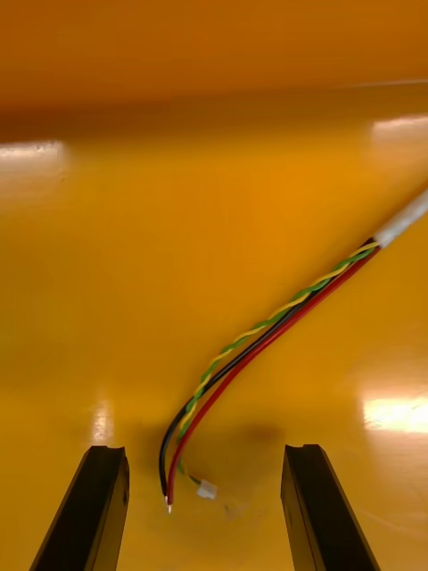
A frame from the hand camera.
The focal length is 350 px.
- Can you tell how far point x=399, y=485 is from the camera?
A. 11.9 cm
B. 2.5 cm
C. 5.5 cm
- A. 11.9 cm
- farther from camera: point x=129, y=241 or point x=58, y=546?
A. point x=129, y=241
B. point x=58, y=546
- A. point x=129, y=241
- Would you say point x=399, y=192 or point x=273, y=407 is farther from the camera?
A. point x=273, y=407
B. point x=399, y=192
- A. point x=273, y=407
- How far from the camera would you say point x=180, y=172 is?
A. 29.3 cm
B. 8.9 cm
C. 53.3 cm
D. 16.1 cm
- B. 8.9 cm
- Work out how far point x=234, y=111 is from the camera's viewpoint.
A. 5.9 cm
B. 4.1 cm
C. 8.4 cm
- C. 8.4 cm
